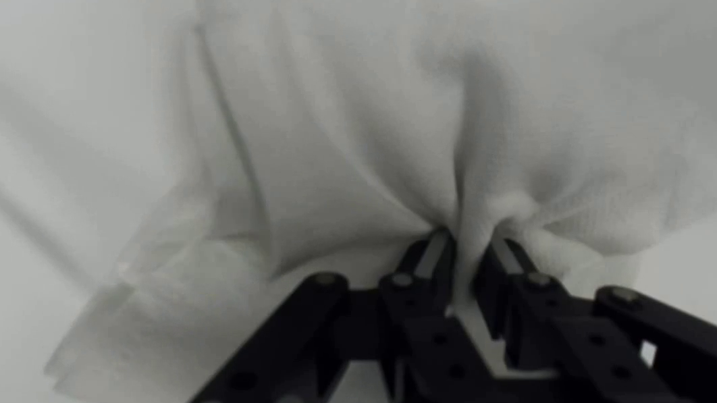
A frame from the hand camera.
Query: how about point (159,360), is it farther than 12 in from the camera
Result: nope
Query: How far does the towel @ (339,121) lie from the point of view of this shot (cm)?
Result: 14 cm
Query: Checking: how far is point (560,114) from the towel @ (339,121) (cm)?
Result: 6 cm
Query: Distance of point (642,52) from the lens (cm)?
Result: 15 cm
